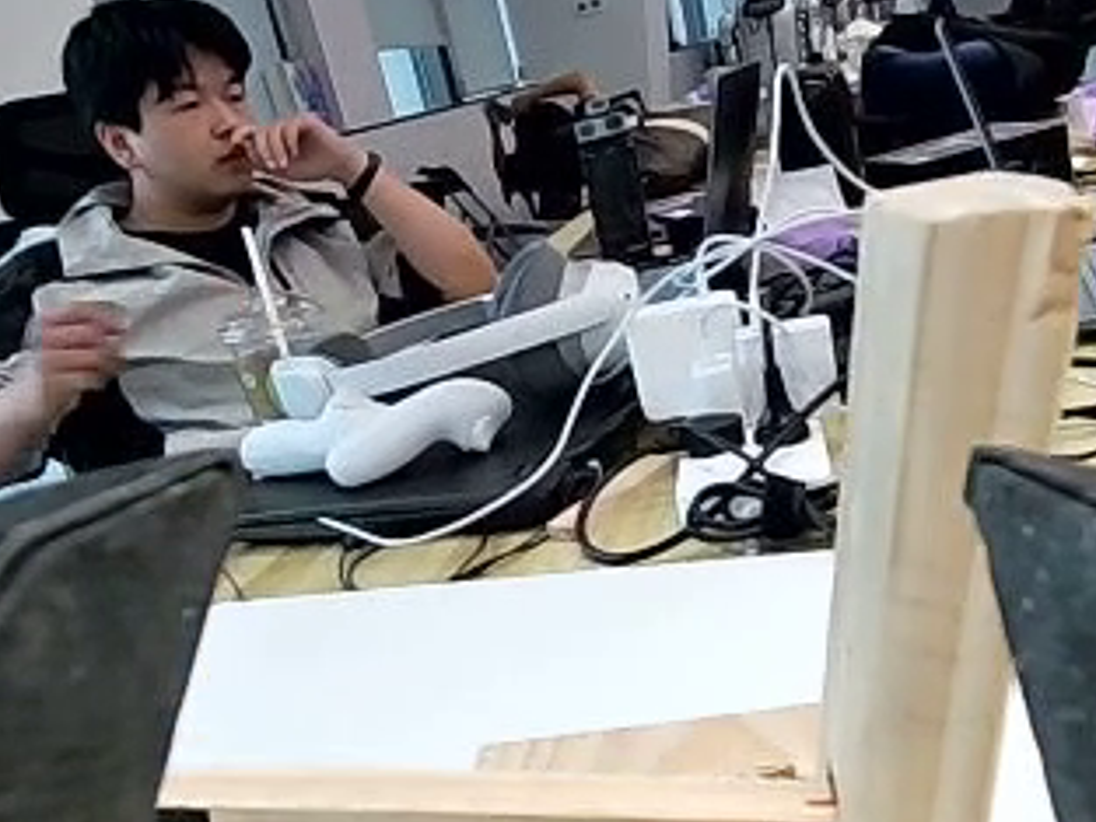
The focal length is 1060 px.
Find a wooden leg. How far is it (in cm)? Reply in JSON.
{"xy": [964, 341], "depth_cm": 11.9}
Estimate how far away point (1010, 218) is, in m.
0.113
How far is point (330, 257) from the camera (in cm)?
134.3
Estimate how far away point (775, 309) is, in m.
0.677
